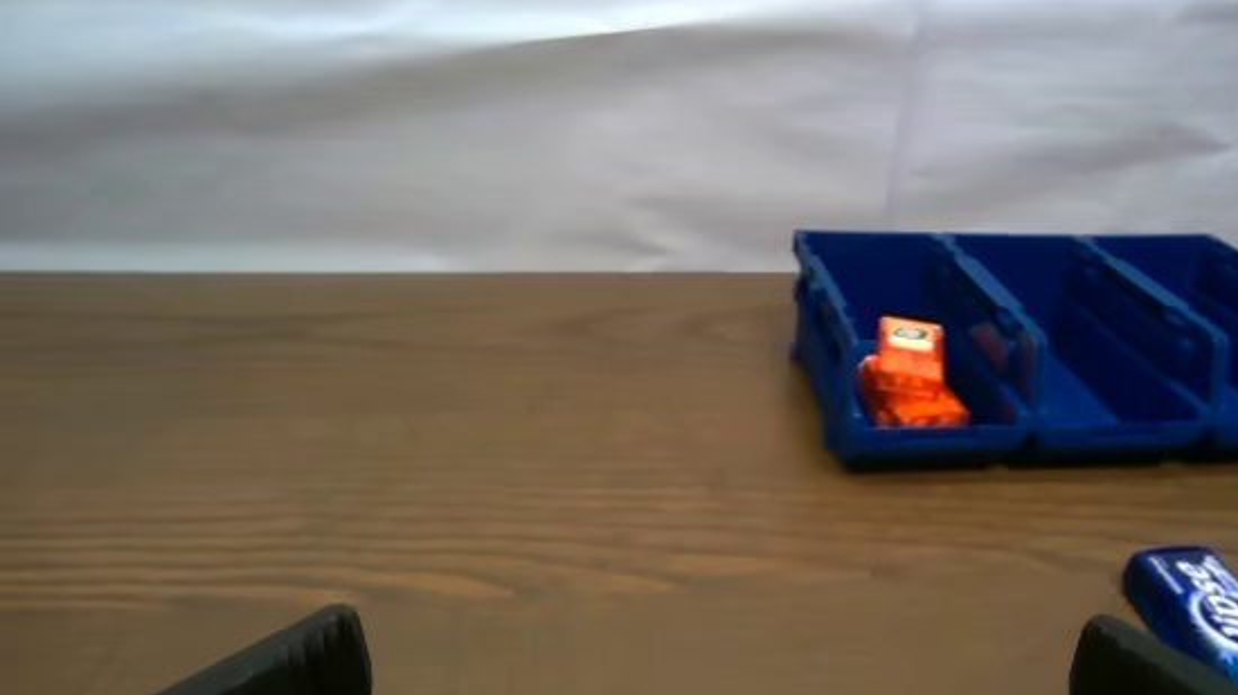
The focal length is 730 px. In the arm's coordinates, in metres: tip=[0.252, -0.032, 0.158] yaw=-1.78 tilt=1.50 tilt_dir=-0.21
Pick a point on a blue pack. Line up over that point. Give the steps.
Blue pack: at (1232, 630)
Where the gripper would land: below the image
Error right in the image ≈ 0.203 m
Error up in the image ≈ 0.141 m
Image right, in the arm's axes = (cos(yaw), sin(yaw)) = (cos(-1.78), sin(-1.78)) = (-0.208, -0.978)
Image up, in the arm's axes = (-sin(yaw), cos(yaw)) = (0.978, -0.208)
Move = error right * image right + error up * image up = 0.203 * (-0.208, -0.978) + 0.141 * (0.978, -0.208) = (0.096, -0.228) m
New position = tip + move = (0.252, -0.032) + (0.096, -0.228) = (0.348, -0.260) m
Length of the move = sqrt(0.096^2 + (-0.228)^2) = 0.247 m
Lined up already (within 0.02 m)? 0.247 >= 0.02, so no
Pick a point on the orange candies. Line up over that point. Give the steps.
Orange candies: at (910, 369)
Where the gripper would land: below the image
Error right in the image ≈ 0.100 m
Error up in the image ≈ 0.293 m
Image right, in the arm's axes = (cos(yaw), sin(yaw)) = (cos(-1.78), sin(-1.78)) = (-0.208, -0.978)
Image up, in the arm's axes = (-sin(yaw), cos(yaw)) = (0.978, -0.208)
Move = error right * image right + error up * image up = 0.100 * (-0.208, -0.978) + 0.293 * (0.978, -0.208) = (0.266, -0.159) m
New position = tip + move = (0.252, -0.032) + (0.266, -0.159) = (0.518, -0.191) m
Length of the move = sqrt(0.266^2 + (-0.159)^2) = 0.310 m
Lined up already (within 0.02 m)? 0.310 >= 0.02, so no
